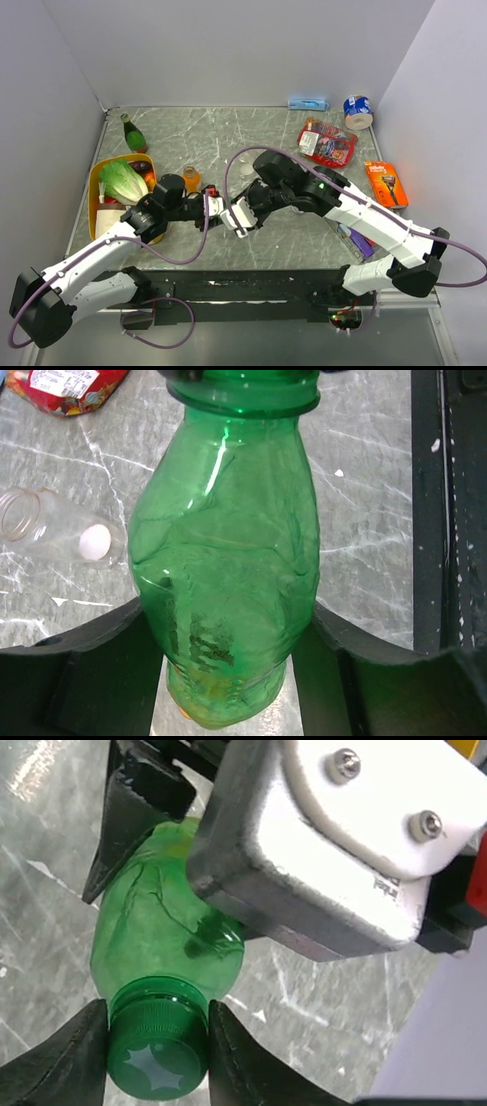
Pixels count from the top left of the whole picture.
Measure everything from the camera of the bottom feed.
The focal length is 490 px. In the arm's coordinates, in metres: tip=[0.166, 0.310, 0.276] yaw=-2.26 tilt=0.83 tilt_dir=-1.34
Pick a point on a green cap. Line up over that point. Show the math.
Green cap: at (156, 1057)
Where the gripper would land: (156, 1012)
Error right in the picture ≈ -0.008 m
Error up in the picture ≈ -0.008 m
Picture right, in the arm's axes = (cos(yaw), sin(yaw)) = (cos(-2.26), sin(-2.26)) = (-0.636, -0.772)
Picture up, in the arm's axes = (-sin(yaw), cos(yaw)) = (0.772, -0.636)
Move = error right × picture right + error up × picture up = -0.008 × (-0.636, -0.772) + (-0.008) × (0.772, -0.636) = (-0.001, 0.011) m
New position = tip + move = (0.166, 0.310) + (-0.001, 0.011) = (0.165, 0.321) m
Distance to move = √((-0.001)² + 0.011²) = 0.011 m
Already lined up (within 0.02 m)? 0.011 < 0.02, so yes
